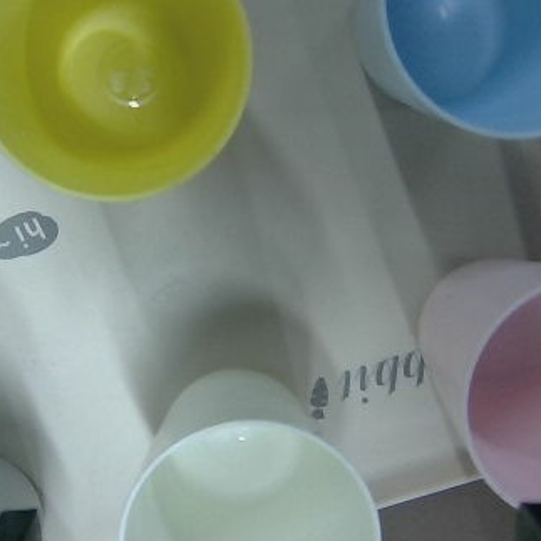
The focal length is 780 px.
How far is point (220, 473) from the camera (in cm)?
31.0
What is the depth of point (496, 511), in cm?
31.7
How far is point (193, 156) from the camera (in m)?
0.219
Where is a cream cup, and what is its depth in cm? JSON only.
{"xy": [247, 526], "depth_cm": 29.8}
